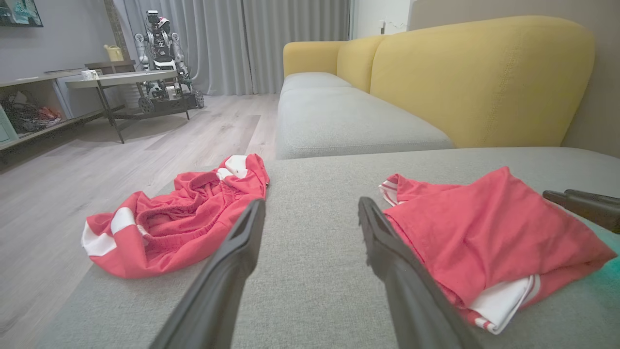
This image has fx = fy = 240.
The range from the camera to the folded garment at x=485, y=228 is 24.8 centimeters.
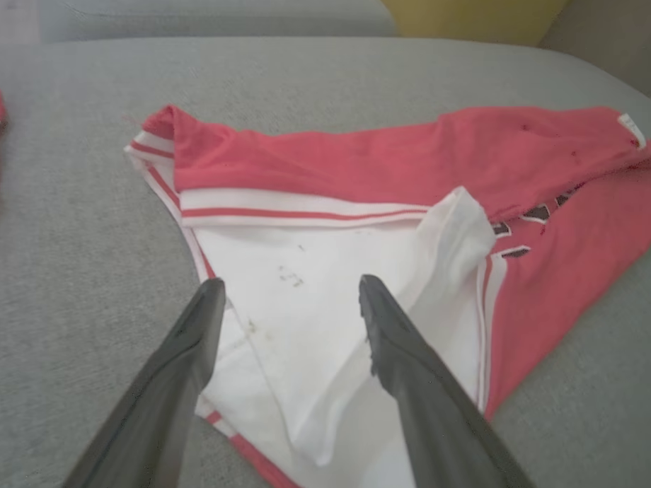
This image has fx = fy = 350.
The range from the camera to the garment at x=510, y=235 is 22.0 centimeters.
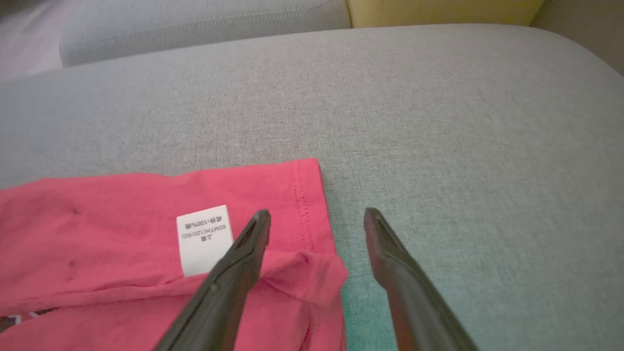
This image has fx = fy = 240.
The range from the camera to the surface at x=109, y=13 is 43.9 centimeters.
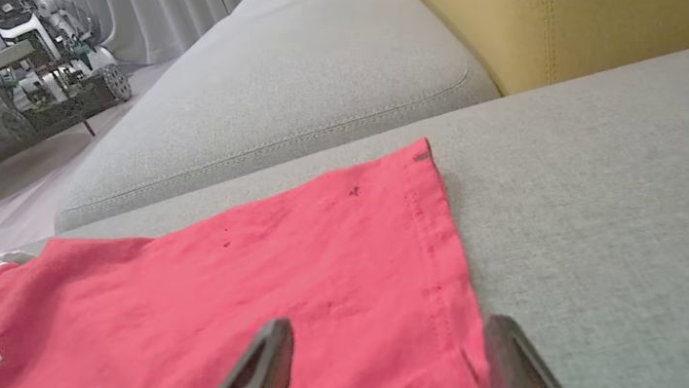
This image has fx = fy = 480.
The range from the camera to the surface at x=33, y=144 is 246.9 centimeters.
